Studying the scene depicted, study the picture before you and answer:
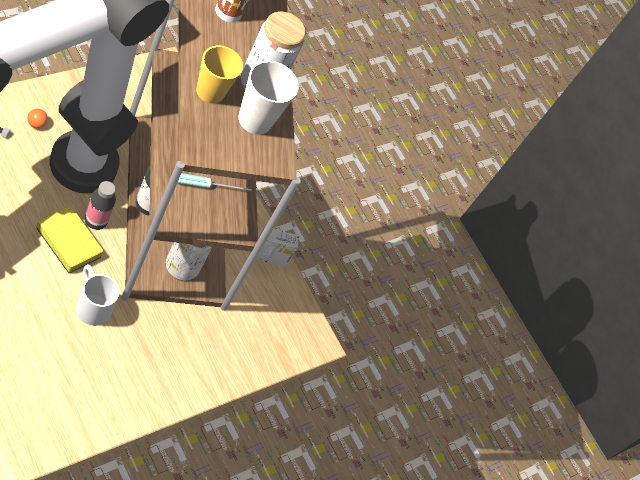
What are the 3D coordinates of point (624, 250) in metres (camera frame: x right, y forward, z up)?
(0.812, 3.240, -0.028)

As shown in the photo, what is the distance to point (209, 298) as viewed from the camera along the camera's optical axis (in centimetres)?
233.7

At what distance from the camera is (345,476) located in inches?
127.82

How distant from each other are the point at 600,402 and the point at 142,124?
5.561 feet

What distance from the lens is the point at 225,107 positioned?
2008 mm

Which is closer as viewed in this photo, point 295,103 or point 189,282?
point 189,282

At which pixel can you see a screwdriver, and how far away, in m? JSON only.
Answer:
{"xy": [201, 181], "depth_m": 2.171}

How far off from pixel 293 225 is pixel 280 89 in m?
1.63

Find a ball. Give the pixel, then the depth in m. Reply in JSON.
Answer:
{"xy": [37, 118], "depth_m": 2.392}

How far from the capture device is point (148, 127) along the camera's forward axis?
8.170ft

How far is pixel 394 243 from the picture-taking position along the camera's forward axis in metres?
3.69

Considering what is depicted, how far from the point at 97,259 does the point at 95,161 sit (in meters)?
0.19

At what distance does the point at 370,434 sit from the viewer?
131.26 inches

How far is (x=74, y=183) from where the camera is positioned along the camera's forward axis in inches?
92.59

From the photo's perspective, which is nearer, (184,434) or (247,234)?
(247,234)

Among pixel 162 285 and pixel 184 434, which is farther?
pixel 184 434

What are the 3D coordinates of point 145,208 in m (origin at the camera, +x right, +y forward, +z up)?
(-0.340, 2.367, 0.061)

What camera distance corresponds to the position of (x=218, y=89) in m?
1.96

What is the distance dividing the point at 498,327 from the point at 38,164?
5.657 feet
